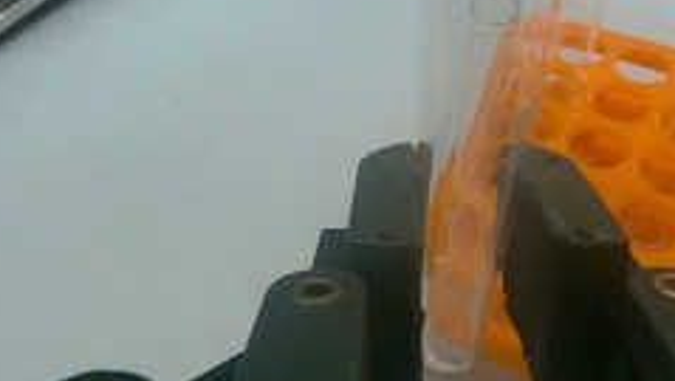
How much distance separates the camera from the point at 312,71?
29.8 centimetres

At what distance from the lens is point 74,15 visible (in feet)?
1.16

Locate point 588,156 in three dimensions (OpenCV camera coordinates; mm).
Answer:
(77, -10, 180)

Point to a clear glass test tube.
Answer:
(490, 77)

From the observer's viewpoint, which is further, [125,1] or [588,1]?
[125,1]

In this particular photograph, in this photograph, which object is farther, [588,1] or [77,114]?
[77,114]

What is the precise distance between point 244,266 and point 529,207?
15.8 cm

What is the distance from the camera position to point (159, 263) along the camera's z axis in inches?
9.21

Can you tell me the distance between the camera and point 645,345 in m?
0.06

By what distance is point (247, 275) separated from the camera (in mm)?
225

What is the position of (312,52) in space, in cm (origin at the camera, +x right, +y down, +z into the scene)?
(-1.1, -6.8, 30.9)

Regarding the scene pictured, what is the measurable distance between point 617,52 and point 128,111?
212 millimetres

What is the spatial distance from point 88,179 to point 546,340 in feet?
0.76

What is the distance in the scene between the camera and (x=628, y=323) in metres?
0.07

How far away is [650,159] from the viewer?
0.566 ft

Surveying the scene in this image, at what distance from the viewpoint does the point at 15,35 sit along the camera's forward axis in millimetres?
347

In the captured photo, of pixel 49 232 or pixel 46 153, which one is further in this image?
pixel 46 153

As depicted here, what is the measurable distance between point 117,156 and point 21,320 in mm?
79
